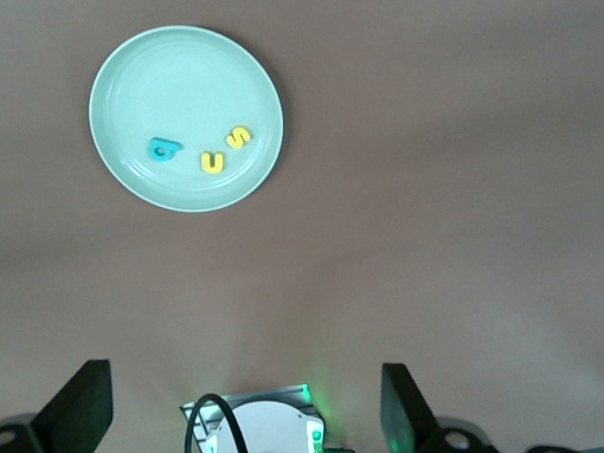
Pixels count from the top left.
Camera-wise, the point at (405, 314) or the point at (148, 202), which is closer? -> The point at (148, 202).
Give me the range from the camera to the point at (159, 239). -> ~557 millimeters.
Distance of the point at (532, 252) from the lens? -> ~607 millimeters.
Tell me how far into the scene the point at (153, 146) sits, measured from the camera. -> ~490 millimeters.
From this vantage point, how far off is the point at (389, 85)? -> ~486 millimeters.
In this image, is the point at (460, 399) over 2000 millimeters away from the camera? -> No.
